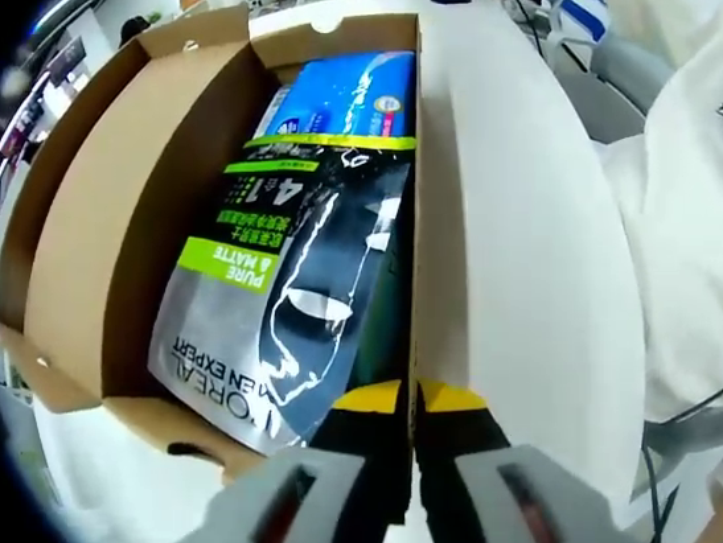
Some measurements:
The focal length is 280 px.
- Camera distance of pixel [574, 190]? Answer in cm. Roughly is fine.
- roughly 17 cm
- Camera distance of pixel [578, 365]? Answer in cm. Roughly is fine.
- roughly 13 cm
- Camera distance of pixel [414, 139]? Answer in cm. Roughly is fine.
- roughly 13 cm
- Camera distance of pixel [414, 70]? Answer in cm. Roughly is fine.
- roughly 17 cm
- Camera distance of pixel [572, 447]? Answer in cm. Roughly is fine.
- roughly 12 cm
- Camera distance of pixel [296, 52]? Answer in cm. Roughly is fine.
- roughly 19 cm
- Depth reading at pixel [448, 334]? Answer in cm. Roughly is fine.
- roughly 16 cm
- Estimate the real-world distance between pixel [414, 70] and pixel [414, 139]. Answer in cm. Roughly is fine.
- roughly 9 cm
